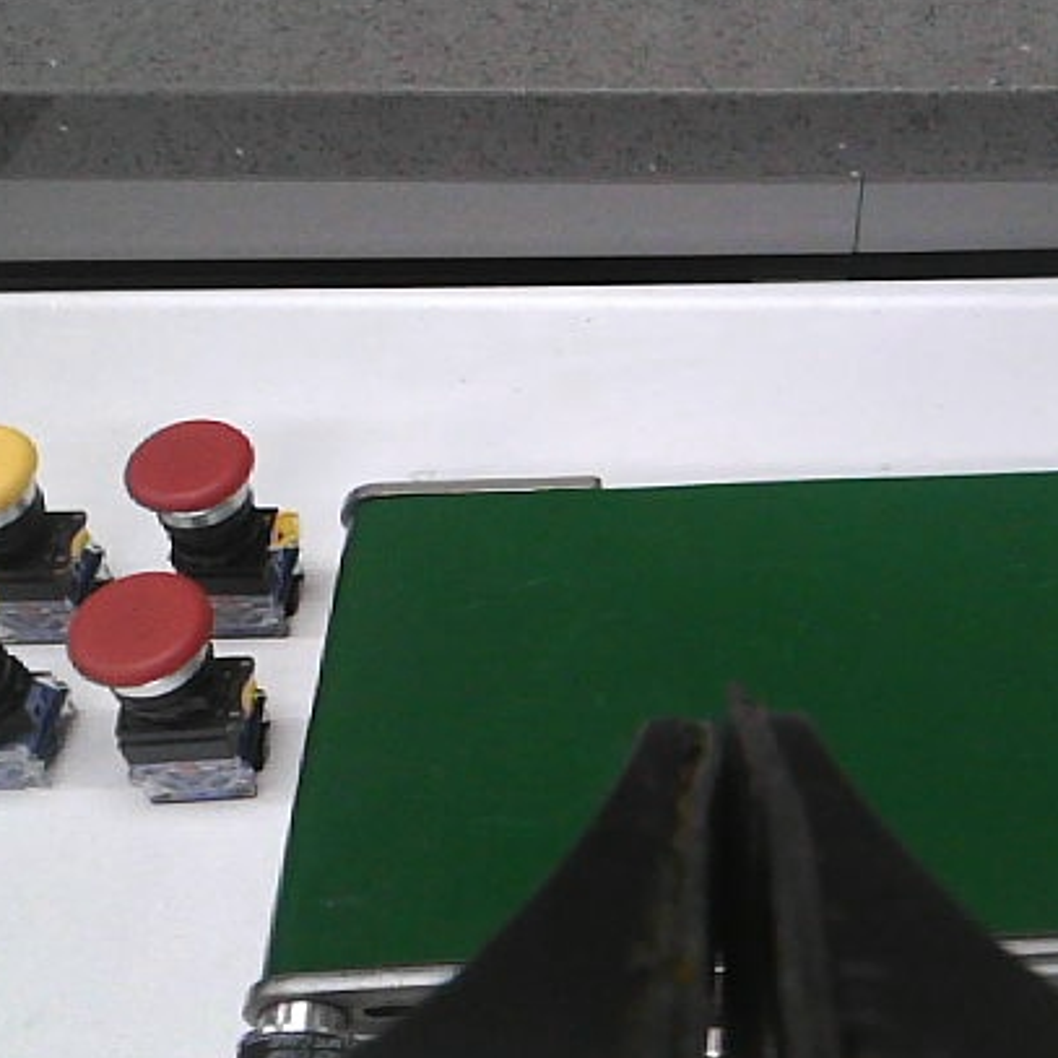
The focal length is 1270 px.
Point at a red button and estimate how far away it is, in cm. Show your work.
Location: (191, 464)
Edges: (128, 465), (250, 465)
Size in the image = 250 − 128 = 122 px
True size ≈ 3.7 cm
Distance = focal length × true size / size in the image = 1270 × 3.7 / 122 = 38.5 cm
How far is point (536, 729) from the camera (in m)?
0.341
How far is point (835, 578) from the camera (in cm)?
37.6
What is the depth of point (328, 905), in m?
0.307
